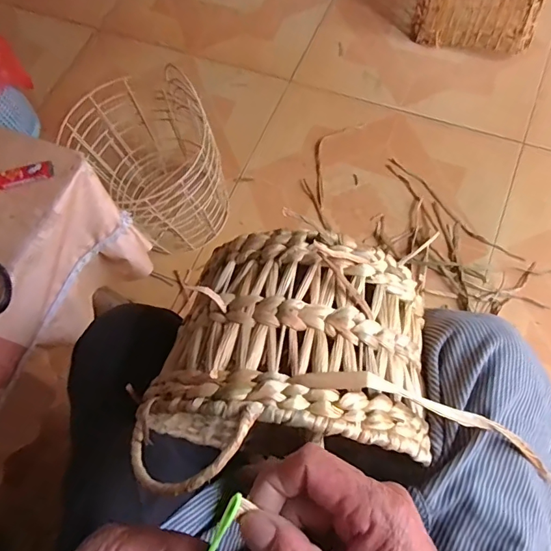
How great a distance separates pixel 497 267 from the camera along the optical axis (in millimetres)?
901

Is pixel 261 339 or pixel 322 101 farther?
pixel 322 101

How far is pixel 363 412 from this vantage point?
31.5cm

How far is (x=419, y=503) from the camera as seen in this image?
0.353 metres

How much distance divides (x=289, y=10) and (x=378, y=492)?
1315mm

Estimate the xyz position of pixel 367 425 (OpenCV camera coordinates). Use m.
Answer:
(0.067, 0.106, 0.314)

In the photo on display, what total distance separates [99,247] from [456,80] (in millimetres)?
901

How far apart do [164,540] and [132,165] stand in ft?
2.884

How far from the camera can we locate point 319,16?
3.934ft

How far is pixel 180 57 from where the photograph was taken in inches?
48.01

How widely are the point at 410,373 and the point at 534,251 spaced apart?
2.296 feet

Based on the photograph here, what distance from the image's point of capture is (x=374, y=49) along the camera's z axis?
1.125 m

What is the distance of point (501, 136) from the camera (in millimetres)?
995

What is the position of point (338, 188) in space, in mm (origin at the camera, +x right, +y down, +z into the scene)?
(150, -200, 1023)

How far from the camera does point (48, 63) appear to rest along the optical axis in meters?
1.447

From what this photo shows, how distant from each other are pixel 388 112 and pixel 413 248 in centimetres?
35.9

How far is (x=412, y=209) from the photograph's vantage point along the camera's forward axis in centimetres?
97.4

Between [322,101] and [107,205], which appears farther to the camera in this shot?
[322,101]

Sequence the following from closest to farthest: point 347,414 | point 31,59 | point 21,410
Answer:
point 347,414 → point 21,410 → point 31,59

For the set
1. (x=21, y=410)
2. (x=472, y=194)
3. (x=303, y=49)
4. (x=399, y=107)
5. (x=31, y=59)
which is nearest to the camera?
(x=21, y=410)

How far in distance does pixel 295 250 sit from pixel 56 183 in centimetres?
37.1

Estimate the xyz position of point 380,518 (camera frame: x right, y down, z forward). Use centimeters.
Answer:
(4.9, 11.1, 20.3)

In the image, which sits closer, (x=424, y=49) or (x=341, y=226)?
(x=341, y=226)
